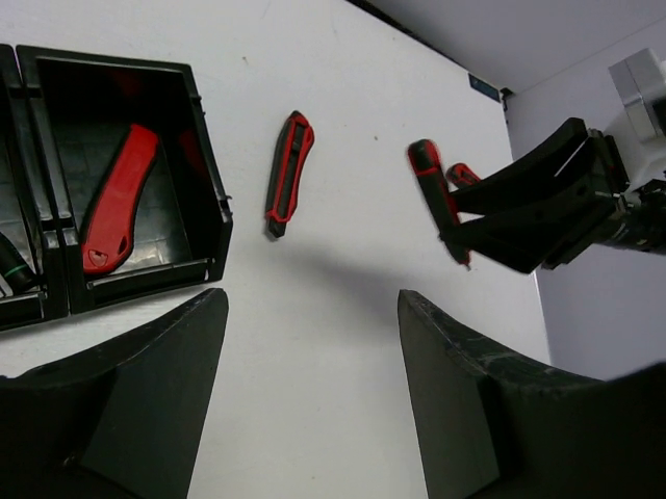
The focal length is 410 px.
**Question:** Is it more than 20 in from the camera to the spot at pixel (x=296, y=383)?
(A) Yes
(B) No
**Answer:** (B)

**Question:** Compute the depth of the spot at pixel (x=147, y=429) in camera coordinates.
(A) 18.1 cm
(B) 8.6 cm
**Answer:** (B)

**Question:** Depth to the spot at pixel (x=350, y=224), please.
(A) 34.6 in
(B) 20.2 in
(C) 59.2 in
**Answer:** (B)

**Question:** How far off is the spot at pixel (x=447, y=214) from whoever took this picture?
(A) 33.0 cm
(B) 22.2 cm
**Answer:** (A)

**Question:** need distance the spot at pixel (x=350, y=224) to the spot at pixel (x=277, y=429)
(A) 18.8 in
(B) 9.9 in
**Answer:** (B)

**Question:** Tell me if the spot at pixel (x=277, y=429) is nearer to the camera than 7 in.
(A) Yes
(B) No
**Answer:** (B)

